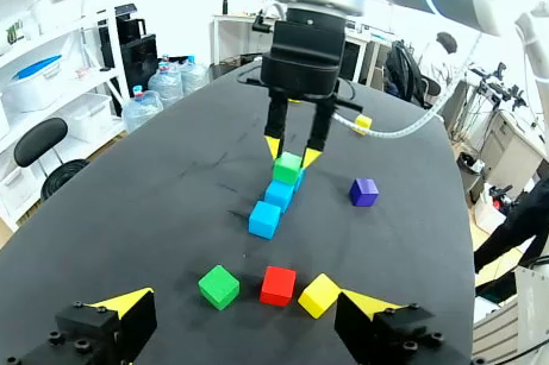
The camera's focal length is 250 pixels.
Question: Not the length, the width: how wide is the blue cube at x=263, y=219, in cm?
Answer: 3.3

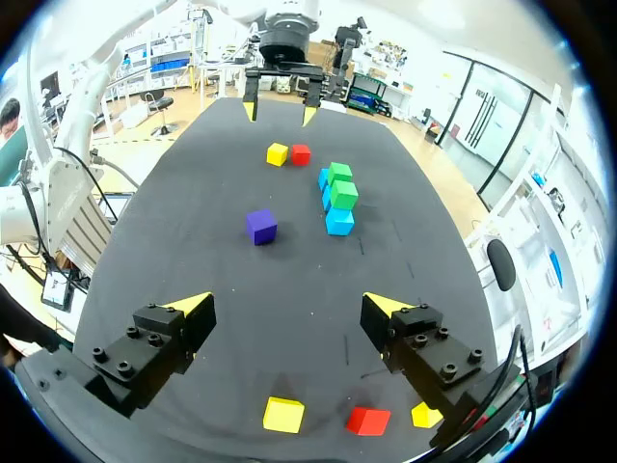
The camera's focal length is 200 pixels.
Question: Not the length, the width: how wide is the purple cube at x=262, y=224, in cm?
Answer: 3.8

